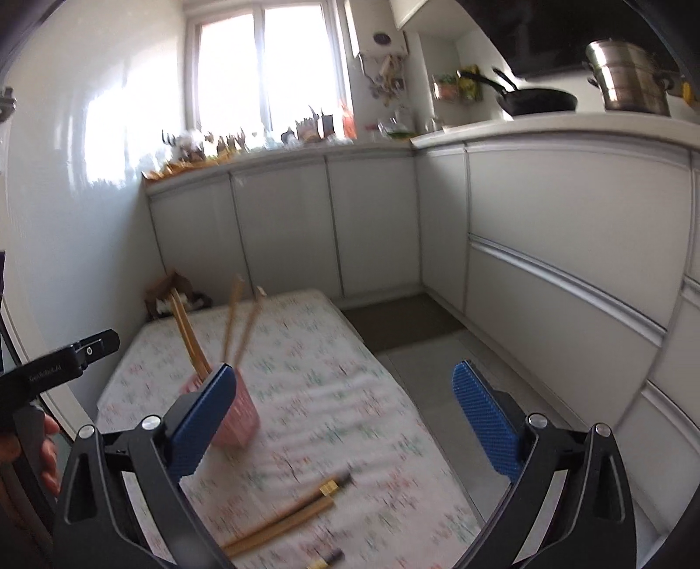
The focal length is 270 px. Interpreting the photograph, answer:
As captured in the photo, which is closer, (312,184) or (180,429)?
(180,429)

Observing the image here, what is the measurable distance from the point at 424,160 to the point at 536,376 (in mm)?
878

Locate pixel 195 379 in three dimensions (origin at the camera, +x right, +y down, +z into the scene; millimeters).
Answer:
(-203, 121, 311)

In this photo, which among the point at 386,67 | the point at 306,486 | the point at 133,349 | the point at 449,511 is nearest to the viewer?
the point at 449,511

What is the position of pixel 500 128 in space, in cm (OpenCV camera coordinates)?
(39.4, -41.2, 51.0)

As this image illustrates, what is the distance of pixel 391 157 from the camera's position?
1020mm

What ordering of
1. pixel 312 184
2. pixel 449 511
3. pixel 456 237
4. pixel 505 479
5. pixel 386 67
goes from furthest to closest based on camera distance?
pixel 386 67 > pixel 312 184 > pixel 456 237 > pixel 505 479 > pixel 449 511

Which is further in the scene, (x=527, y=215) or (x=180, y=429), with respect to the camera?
(x=527, y=215)

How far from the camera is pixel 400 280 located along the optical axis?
125.0 cm

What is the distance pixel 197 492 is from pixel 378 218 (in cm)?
109.1

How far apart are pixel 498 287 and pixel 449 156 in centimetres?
47.1

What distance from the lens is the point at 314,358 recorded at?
0.487 m

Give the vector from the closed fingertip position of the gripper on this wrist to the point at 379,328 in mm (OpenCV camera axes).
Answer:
(139, 121, 971)

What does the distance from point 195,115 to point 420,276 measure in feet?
5.483

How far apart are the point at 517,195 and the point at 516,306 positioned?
0.998 ft

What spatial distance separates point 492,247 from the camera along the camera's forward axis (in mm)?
712

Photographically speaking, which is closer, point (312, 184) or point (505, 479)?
point (505, 479)

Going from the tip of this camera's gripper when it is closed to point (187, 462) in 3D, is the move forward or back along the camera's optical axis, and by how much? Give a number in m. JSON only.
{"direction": "back", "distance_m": 0.067}

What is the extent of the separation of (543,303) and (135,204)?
1.362 m

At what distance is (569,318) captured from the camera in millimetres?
459

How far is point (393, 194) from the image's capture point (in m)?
1.081

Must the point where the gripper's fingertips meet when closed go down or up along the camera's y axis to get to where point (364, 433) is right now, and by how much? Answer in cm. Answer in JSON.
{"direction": "down", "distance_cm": 15.0}

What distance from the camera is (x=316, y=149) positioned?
0.946 metres

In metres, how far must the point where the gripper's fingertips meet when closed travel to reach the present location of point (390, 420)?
0.250

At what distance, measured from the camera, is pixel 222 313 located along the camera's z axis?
0.682m

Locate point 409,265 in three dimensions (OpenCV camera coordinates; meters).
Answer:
(0.296, -0.115, 1.225)

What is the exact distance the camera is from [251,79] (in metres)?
1.248
